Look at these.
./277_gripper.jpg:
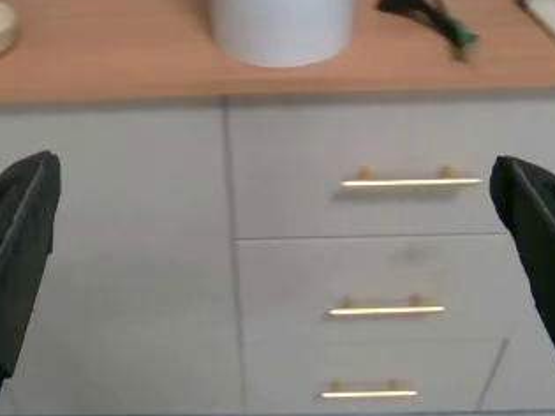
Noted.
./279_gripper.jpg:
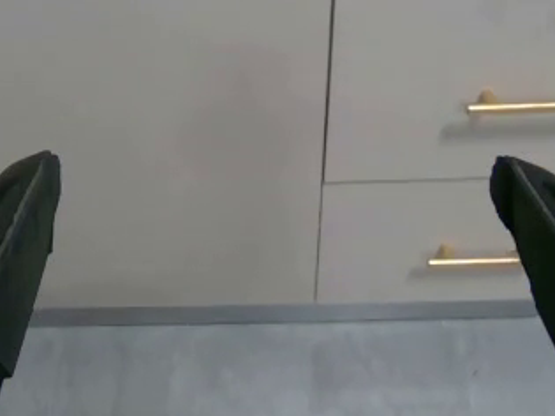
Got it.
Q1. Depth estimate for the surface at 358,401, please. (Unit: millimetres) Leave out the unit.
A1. 761

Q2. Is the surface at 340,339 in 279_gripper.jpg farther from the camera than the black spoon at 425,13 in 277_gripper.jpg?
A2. yes

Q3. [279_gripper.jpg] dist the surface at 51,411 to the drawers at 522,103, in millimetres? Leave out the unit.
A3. 684

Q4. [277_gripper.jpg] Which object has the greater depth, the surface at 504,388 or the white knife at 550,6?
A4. surface at 504,388

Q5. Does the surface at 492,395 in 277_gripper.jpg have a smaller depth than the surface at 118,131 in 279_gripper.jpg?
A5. no

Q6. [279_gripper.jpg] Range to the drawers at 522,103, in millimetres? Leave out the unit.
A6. 564

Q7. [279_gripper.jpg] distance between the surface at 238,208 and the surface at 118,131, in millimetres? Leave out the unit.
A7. 155

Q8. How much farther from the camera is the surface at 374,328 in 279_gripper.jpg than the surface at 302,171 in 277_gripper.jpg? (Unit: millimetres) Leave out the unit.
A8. 192

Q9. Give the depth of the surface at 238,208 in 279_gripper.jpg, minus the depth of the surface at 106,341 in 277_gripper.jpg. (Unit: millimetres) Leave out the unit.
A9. -203

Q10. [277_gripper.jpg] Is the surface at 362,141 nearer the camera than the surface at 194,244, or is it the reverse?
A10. surface at 362,141

